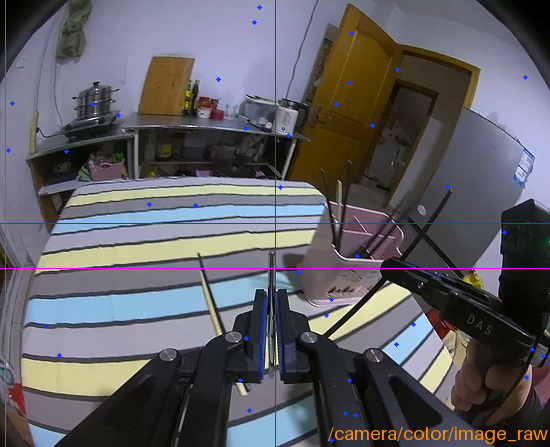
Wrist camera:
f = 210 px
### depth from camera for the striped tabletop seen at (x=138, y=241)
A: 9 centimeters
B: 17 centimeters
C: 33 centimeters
C

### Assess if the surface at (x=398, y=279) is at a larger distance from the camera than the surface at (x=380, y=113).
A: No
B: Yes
A

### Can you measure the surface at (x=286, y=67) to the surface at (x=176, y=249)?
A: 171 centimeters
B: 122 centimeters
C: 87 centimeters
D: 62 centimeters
A

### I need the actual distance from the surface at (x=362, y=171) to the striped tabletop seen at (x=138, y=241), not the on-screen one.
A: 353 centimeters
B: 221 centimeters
A

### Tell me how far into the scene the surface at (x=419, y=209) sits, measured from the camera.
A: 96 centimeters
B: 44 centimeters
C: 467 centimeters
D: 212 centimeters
A

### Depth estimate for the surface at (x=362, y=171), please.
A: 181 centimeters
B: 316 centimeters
B

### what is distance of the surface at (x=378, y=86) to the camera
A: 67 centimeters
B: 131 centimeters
B

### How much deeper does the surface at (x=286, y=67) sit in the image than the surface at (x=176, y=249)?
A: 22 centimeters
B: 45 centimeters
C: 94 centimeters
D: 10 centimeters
C

